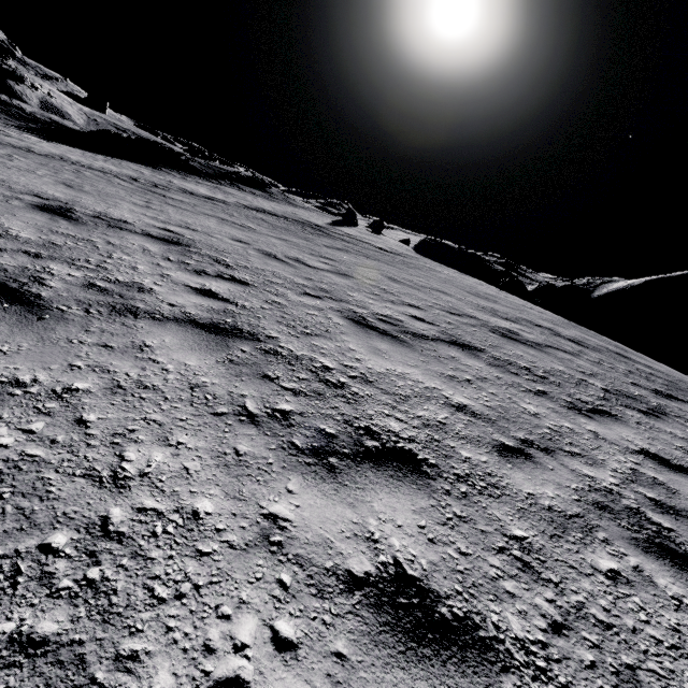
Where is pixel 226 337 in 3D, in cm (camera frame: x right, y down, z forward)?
(-119, -7, 349)

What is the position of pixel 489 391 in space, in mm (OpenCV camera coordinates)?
(1844, 606, 4355)

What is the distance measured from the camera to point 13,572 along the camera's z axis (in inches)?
47.5

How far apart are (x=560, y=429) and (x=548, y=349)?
4.63 meters

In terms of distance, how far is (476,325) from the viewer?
26.5 feet

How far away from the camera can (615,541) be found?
2.38m

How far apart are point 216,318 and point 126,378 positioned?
1.56 metres

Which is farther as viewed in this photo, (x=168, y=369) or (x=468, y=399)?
(x=468, y=399)

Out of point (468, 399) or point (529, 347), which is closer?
point (468, 399)

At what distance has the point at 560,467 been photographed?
311 cm

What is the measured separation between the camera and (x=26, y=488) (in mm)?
1486

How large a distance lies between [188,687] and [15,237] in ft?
17.7

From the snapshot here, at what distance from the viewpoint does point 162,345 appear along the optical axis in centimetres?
295

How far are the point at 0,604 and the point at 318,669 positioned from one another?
42.4 inches

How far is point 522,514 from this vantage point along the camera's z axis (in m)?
2.34

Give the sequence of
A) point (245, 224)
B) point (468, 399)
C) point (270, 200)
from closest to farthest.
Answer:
1. point (468, 399)
2. point (245, 224)
3. point (270, 200)

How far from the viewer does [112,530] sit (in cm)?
144

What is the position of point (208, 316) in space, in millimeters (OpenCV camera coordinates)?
(-1514, -305, 3830)

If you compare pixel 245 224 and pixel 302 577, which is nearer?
pixel 302 577

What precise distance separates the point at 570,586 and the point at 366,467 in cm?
128

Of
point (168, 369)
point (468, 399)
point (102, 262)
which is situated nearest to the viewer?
point (168, 369)

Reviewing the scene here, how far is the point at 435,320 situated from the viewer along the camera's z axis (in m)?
7.25

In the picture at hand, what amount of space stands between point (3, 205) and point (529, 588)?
26.5 ft
